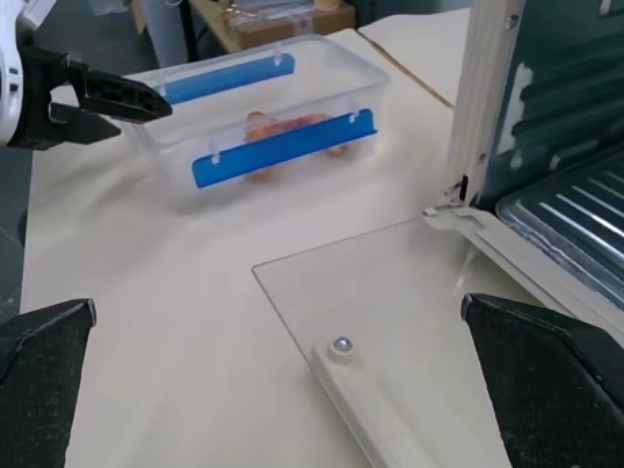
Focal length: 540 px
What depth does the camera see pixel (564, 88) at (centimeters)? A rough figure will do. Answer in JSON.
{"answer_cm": 33}
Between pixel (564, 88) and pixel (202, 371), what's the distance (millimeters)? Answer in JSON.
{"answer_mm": 265}
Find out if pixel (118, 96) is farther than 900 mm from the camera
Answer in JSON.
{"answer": false}
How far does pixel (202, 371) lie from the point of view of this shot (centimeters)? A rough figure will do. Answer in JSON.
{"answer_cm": 30}
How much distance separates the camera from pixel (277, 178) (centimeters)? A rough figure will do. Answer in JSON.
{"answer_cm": 44}
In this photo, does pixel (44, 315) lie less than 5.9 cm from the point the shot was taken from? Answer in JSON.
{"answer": false}
